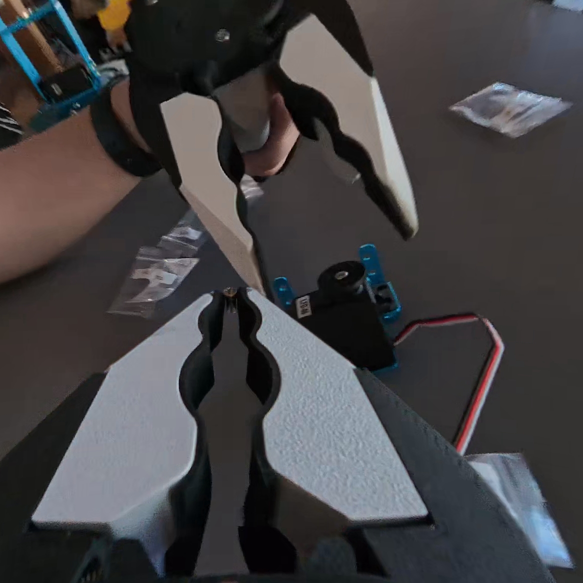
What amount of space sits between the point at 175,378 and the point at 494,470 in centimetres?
13.6

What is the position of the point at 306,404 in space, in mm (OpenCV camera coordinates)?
(2, 25, 85)

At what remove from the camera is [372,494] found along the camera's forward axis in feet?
0.222

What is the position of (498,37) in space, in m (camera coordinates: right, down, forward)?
(0.160, -0.201, 0.377)

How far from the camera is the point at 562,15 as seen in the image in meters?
0.369

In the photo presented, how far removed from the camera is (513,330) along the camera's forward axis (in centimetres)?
20.3

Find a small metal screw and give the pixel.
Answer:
[228, 291]

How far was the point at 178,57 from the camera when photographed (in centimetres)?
18.4

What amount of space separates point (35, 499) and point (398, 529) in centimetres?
5.9

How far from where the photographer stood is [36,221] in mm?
304

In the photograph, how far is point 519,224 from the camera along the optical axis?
0.801ft

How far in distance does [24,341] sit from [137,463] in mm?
290

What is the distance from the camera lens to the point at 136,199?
0.381 meters

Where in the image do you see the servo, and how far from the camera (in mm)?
(343, 315), 179 mm

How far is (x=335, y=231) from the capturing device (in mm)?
279
